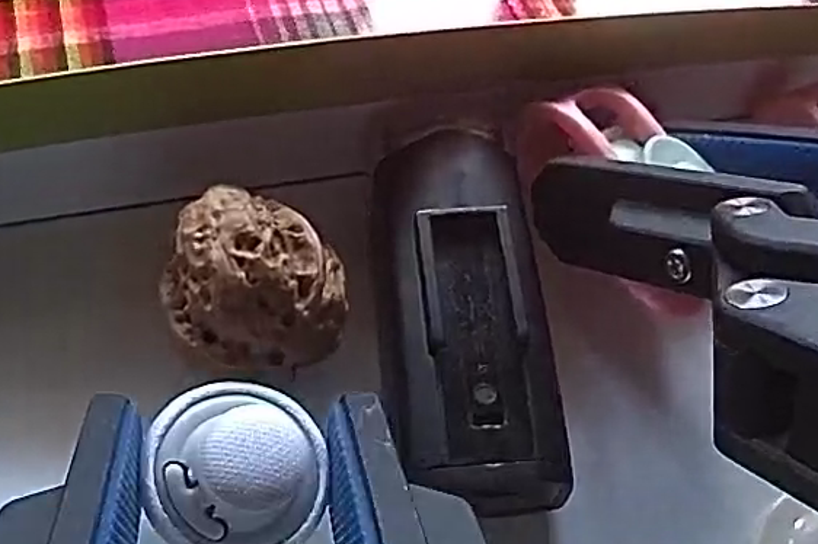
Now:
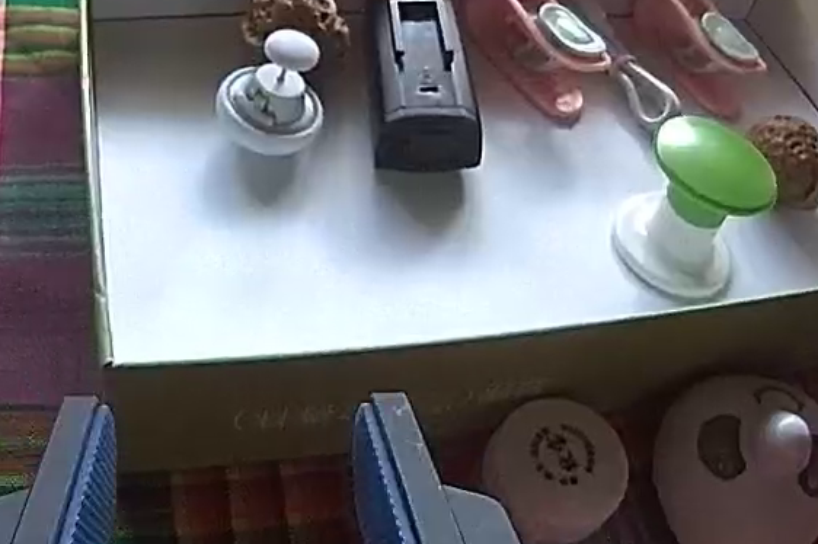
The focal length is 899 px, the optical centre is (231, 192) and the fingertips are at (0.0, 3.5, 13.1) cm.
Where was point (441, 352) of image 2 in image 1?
out of view
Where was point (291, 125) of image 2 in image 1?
[257, 541]
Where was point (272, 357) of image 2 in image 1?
out of view
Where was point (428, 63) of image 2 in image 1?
[486, 362]
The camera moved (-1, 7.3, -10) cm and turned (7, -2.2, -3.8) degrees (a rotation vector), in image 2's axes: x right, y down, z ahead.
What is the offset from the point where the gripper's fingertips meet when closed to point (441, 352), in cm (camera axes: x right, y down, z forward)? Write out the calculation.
In image 1: out of view, so can't triangulate
Estimated depth ~ 14.2 cm
Right of the camera = (x - centre x) * depth / focal length = (441 - 231) * 14.2 / 899 = 3.3 cm
Down from the camera = (y - centre y) * depth / focal length = (352 - 192) * 14.2 / 899 = 2.5 cm
From the fingertips = (right, down, depth) - fingertips = (3.3, 2.5, 14.2) - (0.0, 3.5, 13.1) = (3.3, -1.0, 1.1) cm
If I closed now, would that point be between the fingertips? maybe
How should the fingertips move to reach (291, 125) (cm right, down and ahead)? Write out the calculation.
In image 1: (257, 541)
Lens distortion: noticeable, but triangulation still works here
Without the rotation = (257, 541) rotated by (-7, 2.2, 3.8) degrees = (266, 677)
Disparity in y = 677 - 125 = 552 px
Pixels from centre = 677 - 192 = 485 px
Depth = (focal length * move down - pixels from centre * move ahead) / disparity = (899 * 7.3 - 485 * (-10)) / 552 = (6562.7 - (-4850)) / 552 = 11412.7 / 552 = 20.7 cm
Right of the camera = (x - centre x) * depth / focal length = (291 - 231) * 20.7 / 899 = 1.4 cm
Down from the camera = (y - centre y) * depth / focal length = (125 - 192) * 20.7 / 899 = -1.5 cm
From the fingertips = (right, down, depth) - fingertips = (1.4, -1.5, 20.7) - (0.0, 3.5, 13.1) = (1.4, -5.0, 7.6) cm
If I closed now, would that point be between the fingertips? no
